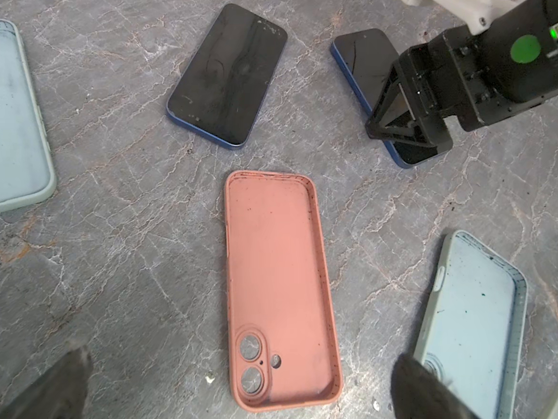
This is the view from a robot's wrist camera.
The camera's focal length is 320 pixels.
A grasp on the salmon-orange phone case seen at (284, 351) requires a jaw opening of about eight centimetres.
